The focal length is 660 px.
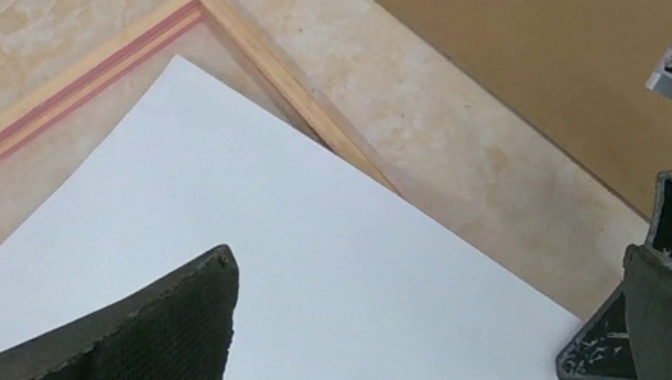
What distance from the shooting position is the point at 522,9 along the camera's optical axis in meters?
0.498

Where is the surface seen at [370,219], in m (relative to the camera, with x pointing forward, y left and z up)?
(0.436, -0.024, -0.019)

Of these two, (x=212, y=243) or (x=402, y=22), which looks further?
(x=402, y=22)

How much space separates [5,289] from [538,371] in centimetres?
34.9

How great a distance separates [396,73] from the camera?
1.628 feet

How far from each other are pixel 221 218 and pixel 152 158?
0.068 metres

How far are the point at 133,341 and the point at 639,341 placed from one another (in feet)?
0.315

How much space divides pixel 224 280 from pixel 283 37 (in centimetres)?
40.2

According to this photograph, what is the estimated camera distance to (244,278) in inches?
17.46

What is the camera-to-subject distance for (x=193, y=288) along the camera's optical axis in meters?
0.126

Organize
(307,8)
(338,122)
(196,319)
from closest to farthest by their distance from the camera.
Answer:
1. (196,319)
2. (338,122)
3. (307,8)

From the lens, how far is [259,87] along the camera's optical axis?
509 millimetres

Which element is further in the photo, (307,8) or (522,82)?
(307,8)

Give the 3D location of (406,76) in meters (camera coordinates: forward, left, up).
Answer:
(0.494, -0.054, 0.086)

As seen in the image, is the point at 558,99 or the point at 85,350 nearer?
the point at 85,350

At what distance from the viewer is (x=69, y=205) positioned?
0.478 m

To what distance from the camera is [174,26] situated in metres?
0.536

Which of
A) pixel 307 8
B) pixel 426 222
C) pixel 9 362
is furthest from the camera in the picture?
pixel 307 8

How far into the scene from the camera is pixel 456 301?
406 mm

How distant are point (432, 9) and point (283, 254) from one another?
0.224 metres

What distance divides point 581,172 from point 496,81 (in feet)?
0.306

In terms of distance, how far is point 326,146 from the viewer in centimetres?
47.6

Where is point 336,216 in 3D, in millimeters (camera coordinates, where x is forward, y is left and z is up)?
(442, -2, -18)
